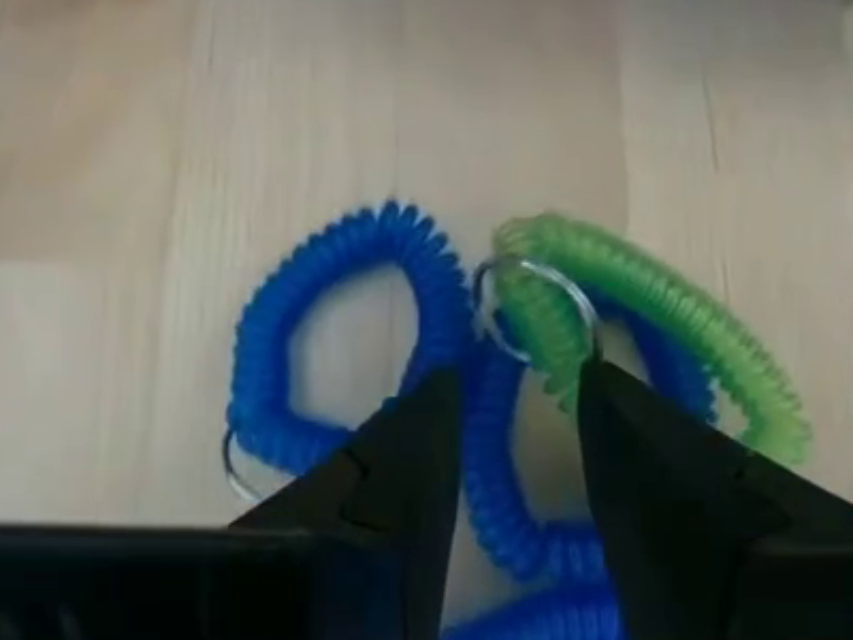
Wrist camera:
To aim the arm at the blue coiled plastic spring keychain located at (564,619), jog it 1.1 cm to the right and 3.7 cm down.
